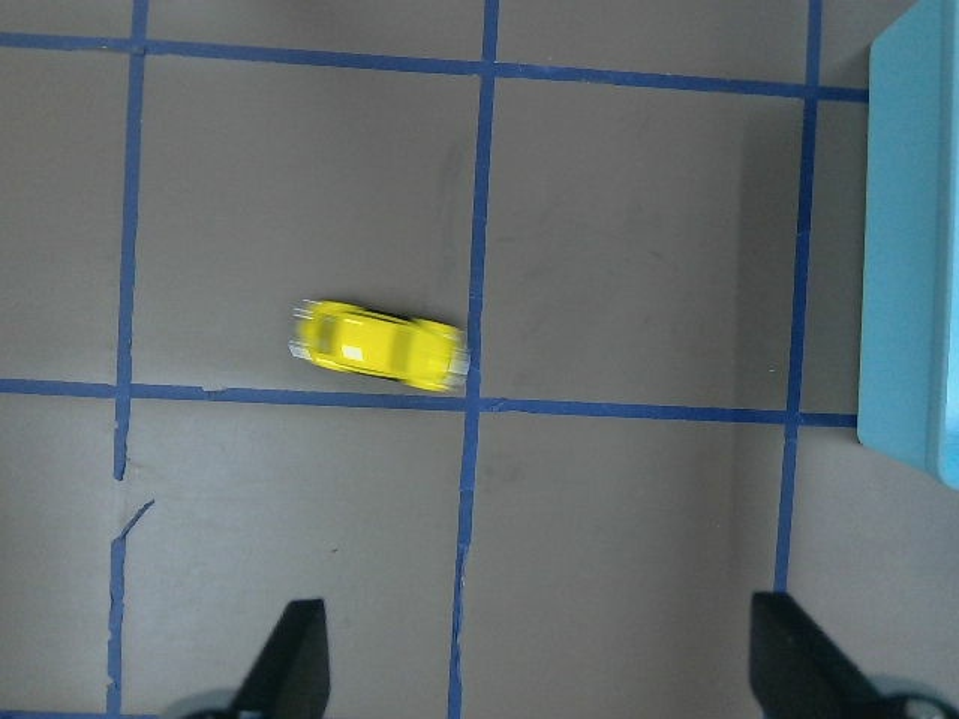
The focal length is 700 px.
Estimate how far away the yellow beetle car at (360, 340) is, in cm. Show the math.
True size ≈ 12.6 cm
Edge pixels: (295, 327), (468, 363)
Apparent size = √((468 − 295)² + (363 − 327)²) = 177 px
Depth = focal length × true size / apparent size = 700 × 12.6 / 177 = 49.8 cm
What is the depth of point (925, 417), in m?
0.422
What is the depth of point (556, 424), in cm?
50.6
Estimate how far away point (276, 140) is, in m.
0.487
